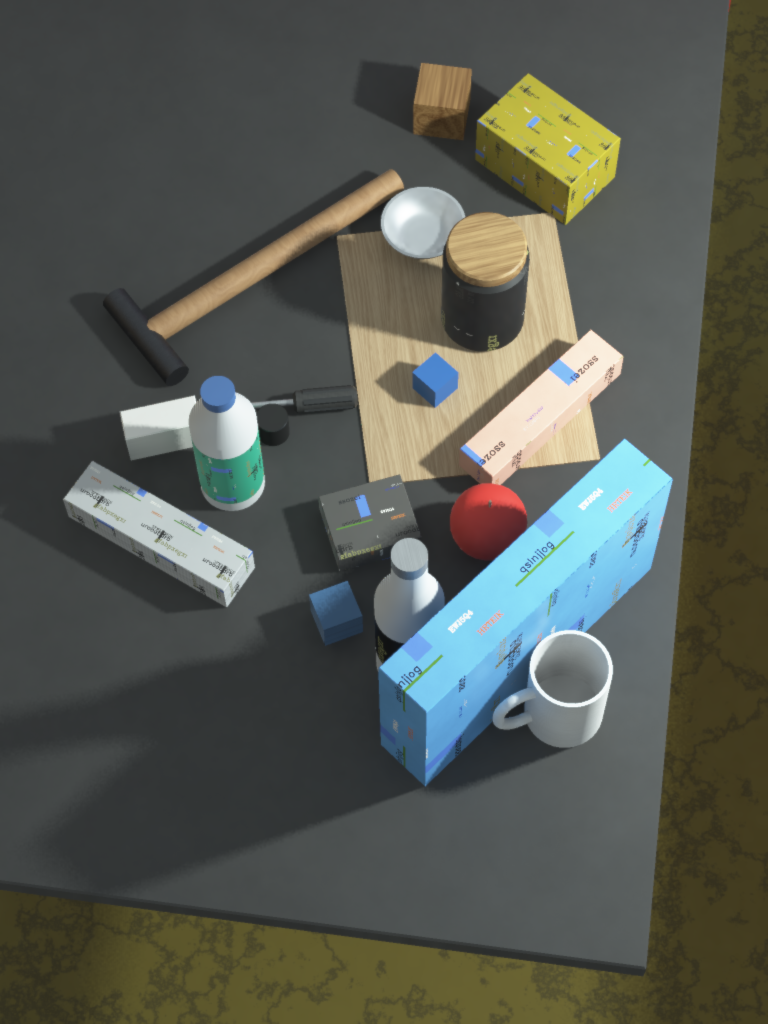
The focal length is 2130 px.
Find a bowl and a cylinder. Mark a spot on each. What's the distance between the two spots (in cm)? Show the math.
Bowl: at (420, 221), depth ≈ 213.1 cm
Cylinder: at (273, 424), depth ≈ 200.6 cm
Offset in the image plane ≈ 25.1 cm
Depth offset = 213.1 - 200.6 = 12.5 cm
Distance = √(offset in the image plane² + depth offset²) = √(25.1² + 12.5²) = 28.0 cm
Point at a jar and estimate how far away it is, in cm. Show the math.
Position in the image: (484, 281)
Edge pixels: (442, 280), (527, 283)
Span in the image = √((527 - 442)² + (283 - 280)²) = 85 px
Physical span ≈ 7.9 cm
Distance from the camera = focal length × physical span / span in the image = 2130 × 7.9 / 85 = 198.0 cm
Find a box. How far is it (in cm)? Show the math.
Position in the image: (546, 148)
Edge pixels: (491, 107), (602, 188)
Span in the image = √((602 - 491)² + (188 - 107)²) = 137 px
Physical span ≈ 13.8 cm
Distance from the camera = focal length × physical span / span in the image = 2130 × 13.8 / 137 = 214.6 cm
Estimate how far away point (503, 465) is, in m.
1.98
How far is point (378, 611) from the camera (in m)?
1.80
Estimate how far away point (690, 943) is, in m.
2.72
